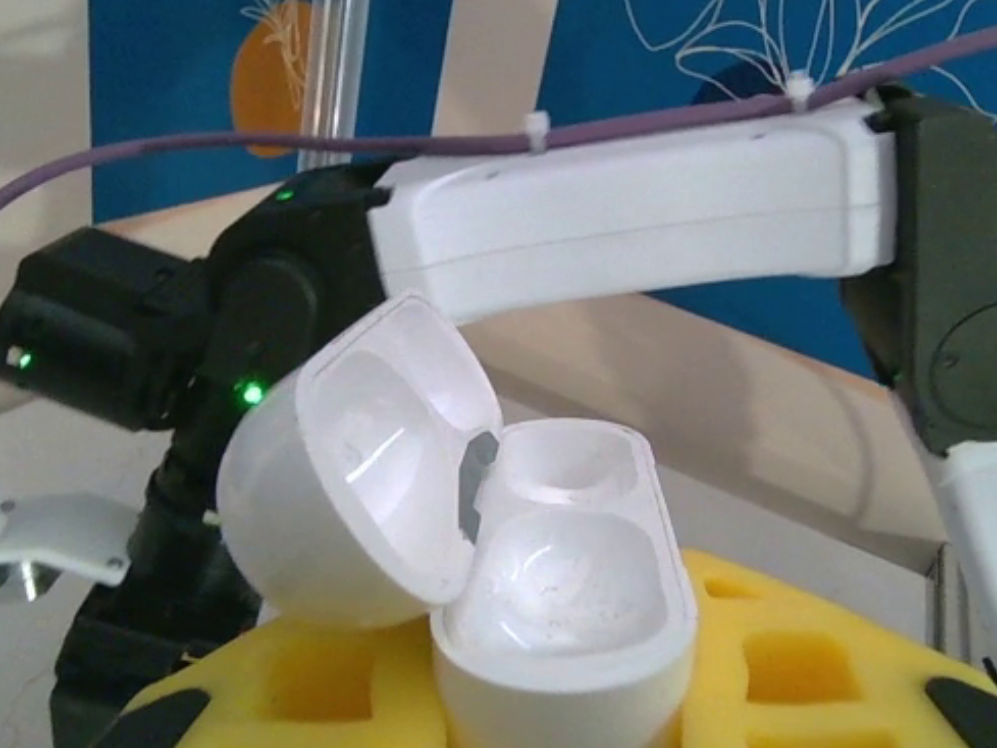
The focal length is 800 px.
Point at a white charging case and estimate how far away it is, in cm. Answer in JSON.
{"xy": [382, 504], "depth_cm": 6.1}
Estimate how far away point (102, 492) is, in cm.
57.1
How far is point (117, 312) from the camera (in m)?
0.299
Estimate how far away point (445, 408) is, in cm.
8.5
